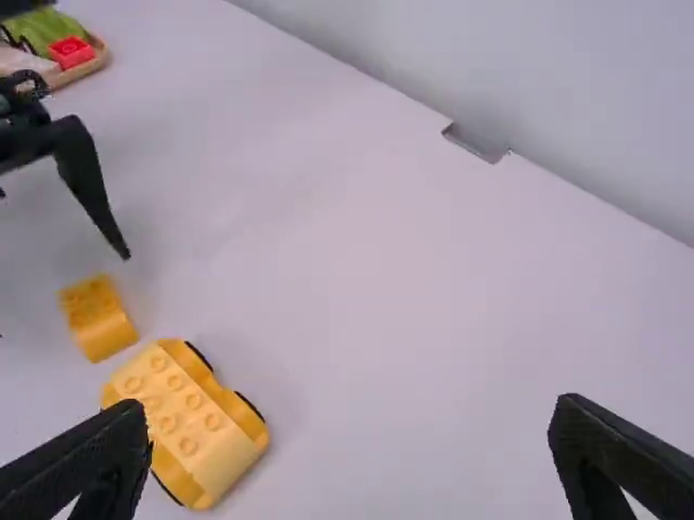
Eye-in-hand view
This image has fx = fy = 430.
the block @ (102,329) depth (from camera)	0.269 m.
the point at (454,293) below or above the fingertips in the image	Above.
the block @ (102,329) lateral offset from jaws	Left by 0.158 m.
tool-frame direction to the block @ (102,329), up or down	Down.
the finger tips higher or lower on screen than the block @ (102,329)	Lower.
